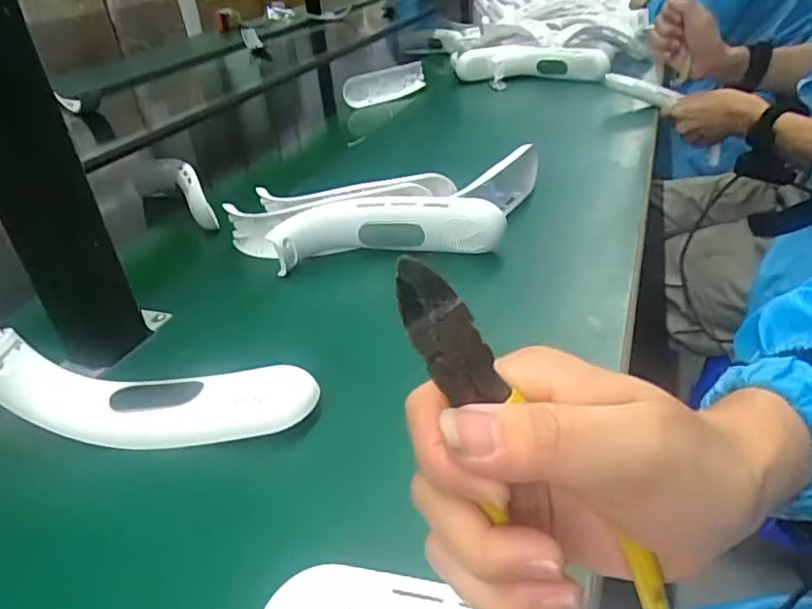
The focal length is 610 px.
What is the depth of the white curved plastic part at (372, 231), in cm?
53.9
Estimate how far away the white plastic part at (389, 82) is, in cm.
110.5
